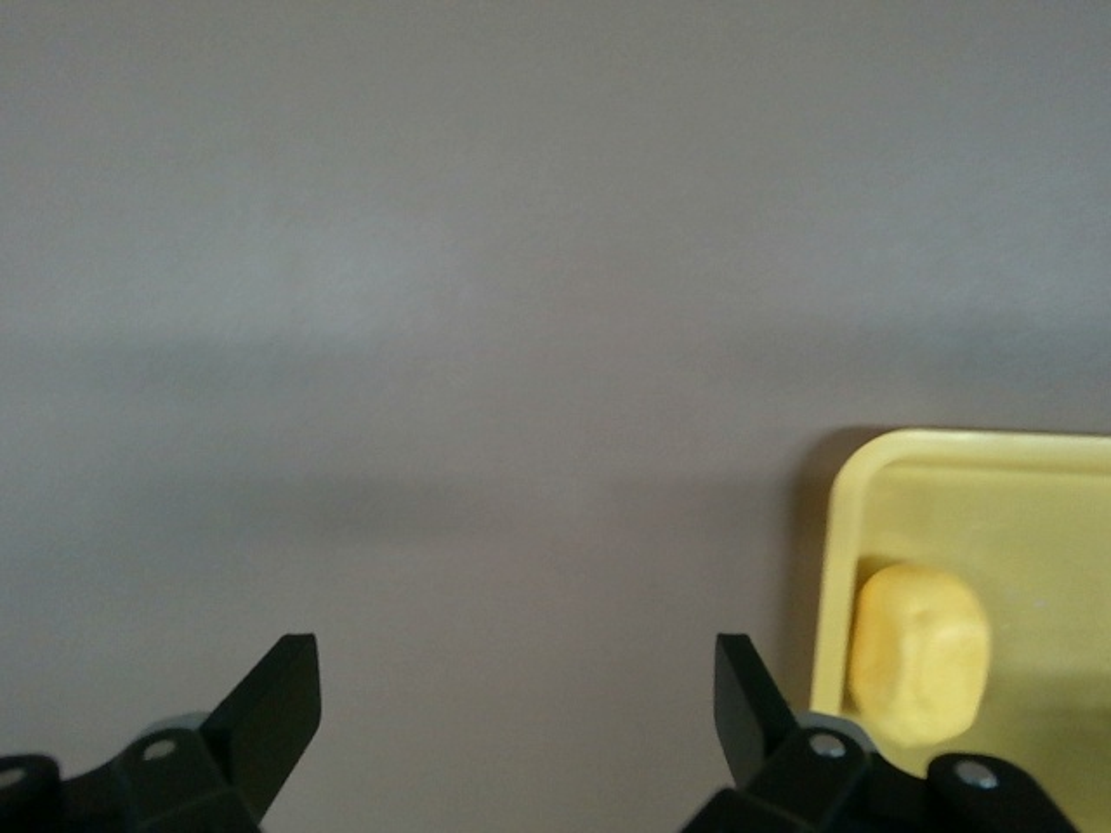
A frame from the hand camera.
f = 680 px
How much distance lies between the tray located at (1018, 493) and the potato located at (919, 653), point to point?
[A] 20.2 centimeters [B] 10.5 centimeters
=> B
